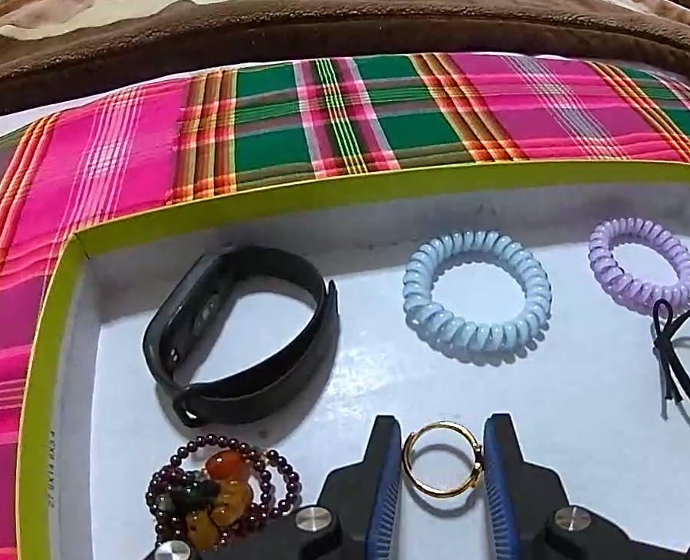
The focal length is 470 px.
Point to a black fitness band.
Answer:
[241,335]

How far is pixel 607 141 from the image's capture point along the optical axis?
238 millimetres

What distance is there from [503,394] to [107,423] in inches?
5.16

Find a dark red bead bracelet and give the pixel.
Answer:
(218,488)

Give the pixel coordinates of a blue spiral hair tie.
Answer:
[475,298]

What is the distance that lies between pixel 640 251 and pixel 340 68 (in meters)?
0.208

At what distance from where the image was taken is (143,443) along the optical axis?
0.435ft

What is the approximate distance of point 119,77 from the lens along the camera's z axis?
372 mm

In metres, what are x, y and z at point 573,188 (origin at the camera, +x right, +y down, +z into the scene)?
(0.092, -0.039, 0.174)

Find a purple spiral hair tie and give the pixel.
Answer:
[640, 259]

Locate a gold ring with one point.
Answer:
(442, 457)

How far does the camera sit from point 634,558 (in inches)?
2.18

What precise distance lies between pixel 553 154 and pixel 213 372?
0.198 meters

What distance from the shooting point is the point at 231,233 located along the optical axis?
16.2cm

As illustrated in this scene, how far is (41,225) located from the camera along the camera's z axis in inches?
7.90

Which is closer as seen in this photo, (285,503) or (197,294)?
(285,503)

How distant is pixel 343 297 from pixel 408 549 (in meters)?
0.086

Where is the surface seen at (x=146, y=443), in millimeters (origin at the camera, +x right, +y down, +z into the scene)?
(-65, 49, 133)

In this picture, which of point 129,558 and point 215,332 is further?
point 215,332

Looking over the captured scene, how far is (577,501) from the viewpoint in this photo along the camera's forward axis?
114mm

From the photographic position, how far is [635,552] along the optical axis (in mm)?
57

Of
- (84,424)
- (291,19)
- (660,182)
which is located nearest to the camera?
(84,424)
